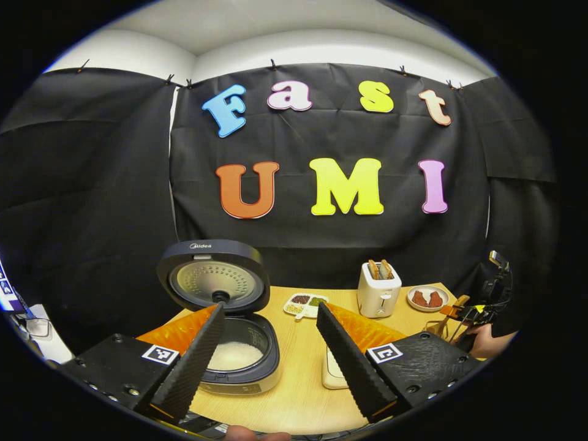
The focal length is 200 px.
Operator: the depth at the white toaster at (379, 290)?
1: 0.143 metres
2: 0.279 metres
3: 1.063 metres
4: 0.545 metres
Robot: 4
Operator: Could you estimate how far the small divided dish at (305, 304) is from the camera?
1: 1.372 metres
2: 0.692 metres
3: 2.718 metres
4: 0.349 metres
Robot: 2
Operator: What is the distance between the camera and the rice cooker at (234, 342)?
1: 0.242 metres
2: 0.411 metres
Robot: 2
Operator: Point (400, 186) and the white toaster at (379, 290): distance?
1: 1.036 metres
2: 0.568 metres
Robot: 2
